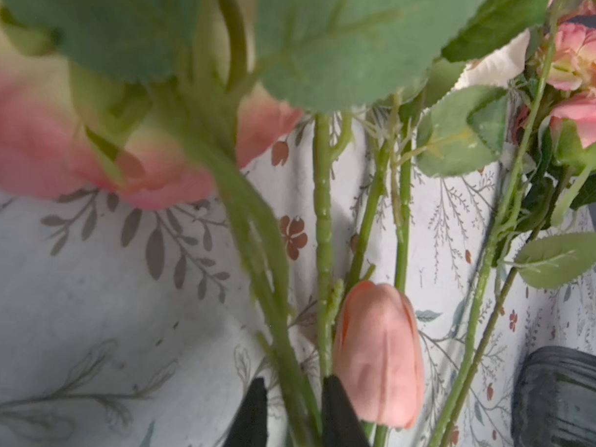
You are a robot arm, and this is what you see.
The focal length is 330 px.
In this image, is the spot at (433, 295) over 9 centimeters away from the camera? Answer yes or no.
yes
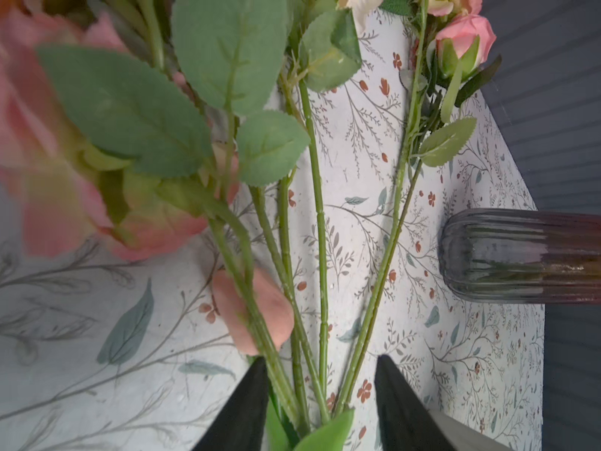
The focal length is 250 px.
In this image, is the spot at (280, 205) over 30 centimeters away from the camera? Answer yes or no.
no
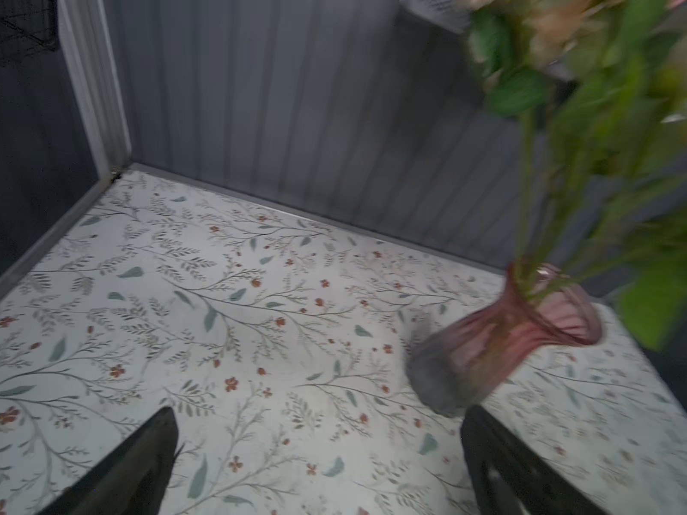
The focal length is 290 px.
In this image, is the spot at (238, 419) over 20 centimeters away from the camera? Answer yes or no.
yes
